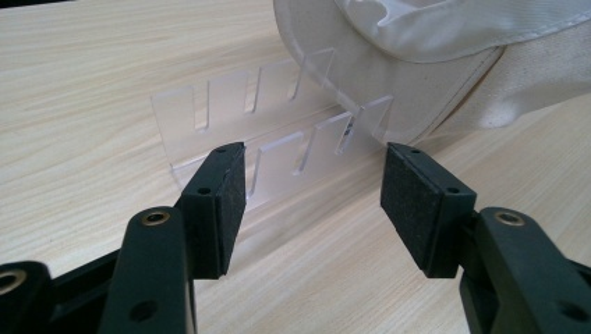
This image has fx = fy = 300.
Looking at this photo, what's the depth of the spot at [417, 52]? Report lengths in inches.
About 6.8 inches
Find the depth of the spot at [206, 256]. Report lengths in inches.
About 3.2 inches
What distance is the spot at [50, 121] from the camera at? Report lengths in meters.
About 0.239 meters
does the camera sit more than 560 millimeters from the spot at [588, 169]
Nope
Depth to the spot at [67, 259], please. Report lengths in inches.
About 7.0 inches
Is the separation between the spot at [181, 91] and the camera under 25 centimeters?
Yep
